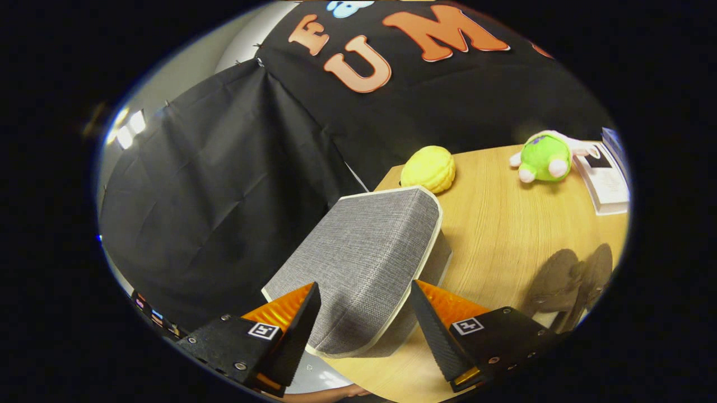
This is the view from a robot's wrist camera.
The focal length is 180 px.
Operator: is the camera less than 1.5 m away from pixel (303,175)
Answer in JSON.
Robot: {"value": true}
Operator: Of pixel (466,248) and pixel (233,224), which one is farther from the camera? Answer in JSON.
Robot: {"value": "pixel (233,224)"}
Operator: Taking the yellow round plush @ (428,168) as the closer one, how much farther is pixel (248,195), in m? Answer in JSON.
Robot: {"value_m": 0.253}
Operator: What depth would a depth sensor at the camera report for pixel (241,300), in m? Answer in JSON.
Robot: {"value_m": 0.624}
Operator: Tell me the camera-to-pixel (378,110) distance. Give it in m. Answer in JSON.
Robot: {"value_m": 0.750}
